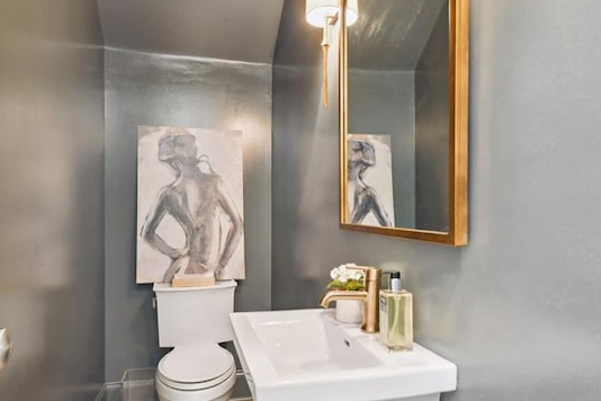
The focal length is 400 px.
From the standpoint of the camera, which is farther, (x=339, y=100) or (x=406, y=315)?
(x=339, y=100)

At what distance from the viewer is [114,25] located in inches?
99.4

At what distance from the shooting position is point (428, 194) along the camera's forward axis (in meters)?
1.01

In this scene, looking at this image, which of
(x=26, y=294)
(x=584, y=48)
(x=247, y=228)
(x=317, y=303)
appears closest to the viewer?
(x=584, y=48)

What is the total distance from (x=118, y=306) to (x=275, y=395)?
6.90ft

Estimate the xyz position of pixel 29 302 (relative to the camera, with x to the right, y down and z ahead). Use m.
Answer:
(-0.87, 0.33, 1.28)

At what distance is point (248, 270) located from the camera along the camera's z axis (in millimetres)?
2799

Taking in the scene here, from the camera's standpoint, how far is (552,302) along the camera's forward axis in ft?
2.15

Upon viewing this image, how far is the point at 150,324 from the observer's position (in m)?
2.61

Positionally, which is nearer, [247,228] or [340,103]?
[340,103]

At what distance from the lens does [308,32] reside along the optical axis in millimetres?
2072

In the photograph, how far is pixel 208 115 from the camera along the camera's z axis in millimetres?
2772

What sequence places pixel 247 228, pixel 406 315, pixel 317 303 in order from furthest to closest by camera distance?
pixel 247 228, pixel 317 303, pixel 406 315

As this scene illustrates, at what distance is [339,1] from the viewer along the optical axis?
1591 millimetres

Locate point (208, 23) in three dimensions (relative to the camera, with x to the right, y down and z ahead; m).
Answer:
(-0.59, -1.14, 2.60)

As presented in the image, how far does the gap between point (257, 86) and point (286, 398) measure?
95.2 inches

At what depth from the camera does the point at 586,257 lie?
1.95 feet

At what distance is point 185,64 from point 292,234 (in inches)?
55.3

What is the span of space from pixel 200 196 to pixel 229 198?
7.2 inches

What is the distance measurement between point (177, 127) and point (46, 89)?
116 cm

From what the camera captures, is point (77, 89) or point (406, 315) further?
point (77, 89)

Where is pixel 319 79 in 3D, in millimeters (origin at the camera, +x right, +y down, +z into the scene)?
(89, -578, 1931)

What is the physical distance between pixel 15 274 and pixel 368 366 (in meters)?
1.06
